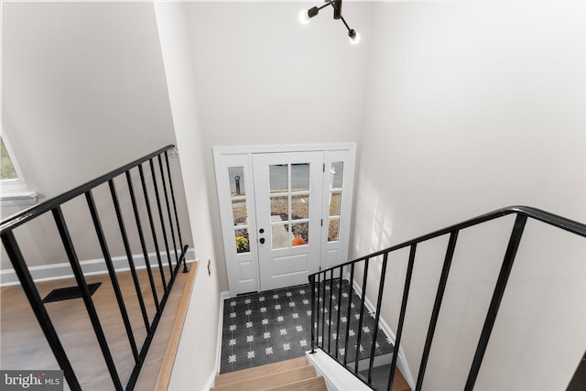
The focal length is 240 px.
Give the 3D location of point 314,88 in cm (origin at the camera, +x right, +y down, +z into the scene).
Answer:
(25, -123, 277)

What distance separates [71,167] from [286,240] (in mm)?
2427

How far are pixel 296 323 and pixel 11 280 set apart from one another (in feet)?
8.57

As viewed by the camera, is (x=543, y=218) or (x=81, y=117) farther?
(x=81, y=117)

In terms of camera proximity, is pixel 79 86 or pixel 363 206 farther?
pixel 363 206

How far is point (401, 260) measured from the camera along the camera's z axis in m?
2.52

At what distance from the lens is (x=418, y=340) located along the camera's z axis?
2.27 metres

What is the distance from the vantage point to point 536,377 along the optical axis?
1293 millimetres

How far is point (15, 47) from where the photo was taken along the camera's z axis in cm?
131

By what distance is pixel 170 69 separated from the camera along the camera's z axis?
162 cm

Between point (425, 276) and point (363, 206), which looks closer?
point (425, 276)

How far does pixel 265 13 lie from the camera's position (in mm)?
2428

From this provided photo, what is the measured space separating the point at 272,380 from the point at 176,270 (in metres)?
1.43

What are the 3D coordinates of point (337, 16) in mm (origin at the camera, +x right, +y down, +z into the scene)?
(318, -1279, 1726)

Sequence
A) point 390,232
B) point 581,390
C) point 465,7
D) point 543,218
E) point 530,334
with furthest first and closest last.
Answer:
point 390,232 → point 465,7 → point 530,334 → point 543,218 → point 581,390

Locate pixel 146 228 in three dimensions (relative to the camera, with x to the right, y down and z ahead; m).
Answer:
(-1.04, 0.23, 1.72)

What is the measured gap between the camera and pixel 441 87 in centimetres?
188

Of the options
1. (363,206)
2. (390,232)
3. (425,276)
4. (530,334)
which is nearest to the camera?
(530,334)

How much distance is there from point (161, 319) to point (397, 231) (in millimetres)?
2189

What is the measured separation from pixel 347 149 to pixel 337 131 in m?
0.28

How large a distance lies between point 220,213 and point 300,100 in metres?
1.69

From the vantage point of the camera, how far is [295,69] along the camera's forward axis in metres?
2.66

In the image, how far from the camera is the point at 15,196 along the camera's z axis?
4.79ft
